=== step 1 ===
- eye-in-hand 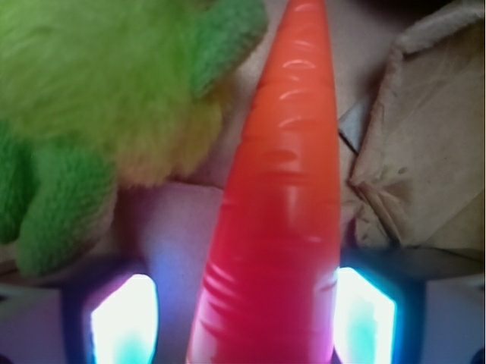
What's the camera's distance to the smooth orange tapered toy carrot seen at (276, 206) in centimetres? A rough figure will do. 4
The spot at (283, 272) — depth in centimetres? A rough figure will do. 4
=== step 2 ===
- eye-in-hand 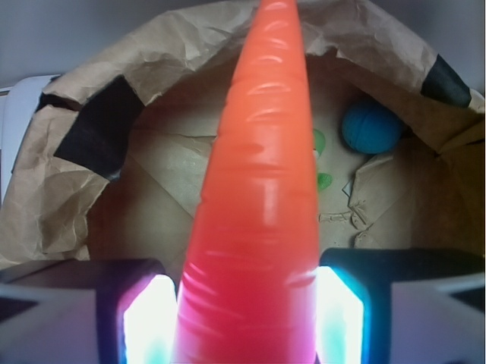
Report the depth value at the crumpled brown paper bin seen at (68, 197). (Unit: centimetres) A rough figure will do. 10
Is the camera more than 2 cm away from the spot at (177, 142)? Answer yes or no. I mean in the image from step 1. yes
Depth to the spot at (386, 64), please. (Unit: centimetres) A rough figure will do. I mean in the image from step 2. 10
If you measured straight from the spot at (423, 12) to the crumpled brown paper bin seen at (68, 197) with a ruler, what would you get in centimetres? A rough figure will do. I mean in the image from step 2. 30
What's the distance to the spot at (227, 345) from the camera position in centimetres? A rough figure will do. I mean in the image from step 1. 4
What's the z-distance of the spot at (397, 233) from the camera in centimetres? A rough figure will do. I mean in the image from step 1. 6
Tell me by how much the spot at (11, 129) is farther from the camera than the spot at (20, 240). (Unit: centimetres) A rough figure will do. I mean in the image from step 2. 9
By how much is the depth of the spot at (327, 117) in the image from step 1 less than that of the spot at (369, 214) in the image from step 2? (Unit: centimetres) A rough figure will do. 15
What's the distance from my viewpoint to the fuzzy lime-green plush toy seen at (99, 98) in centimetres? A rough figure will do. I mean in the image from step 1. 3
